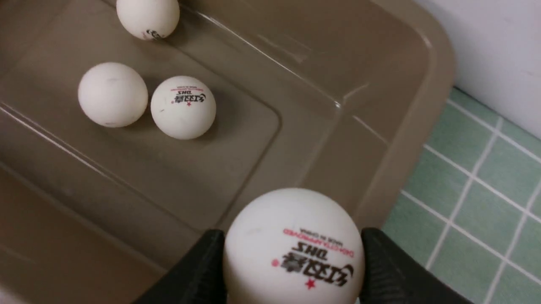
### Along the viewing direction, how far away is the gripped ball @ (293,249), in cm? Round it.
It's 9 cm away.

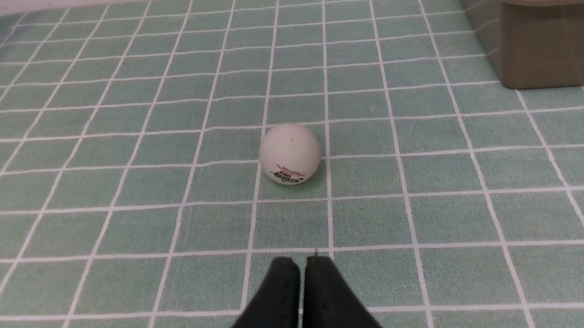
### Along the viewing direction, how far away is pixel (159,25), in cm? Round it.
It's 53 cm away.

